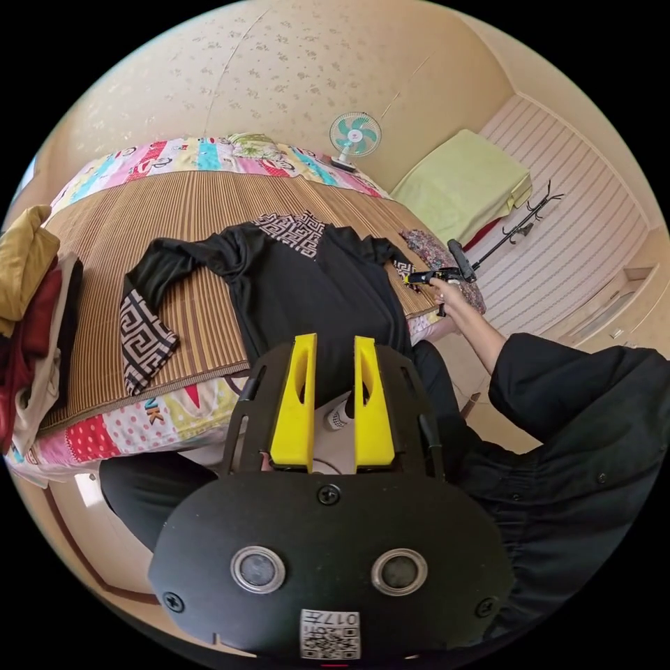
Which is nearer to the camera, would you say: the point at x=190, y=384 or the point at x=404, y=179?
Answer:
the point at x=190, y=384
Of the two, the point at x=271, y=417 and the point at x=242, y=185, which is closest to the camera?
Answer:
the point at x=271, y=417
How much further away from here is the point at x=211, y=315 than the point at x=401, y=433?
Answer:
~21.7 cm
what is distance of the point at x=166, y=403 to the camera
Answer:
~20.4 cm
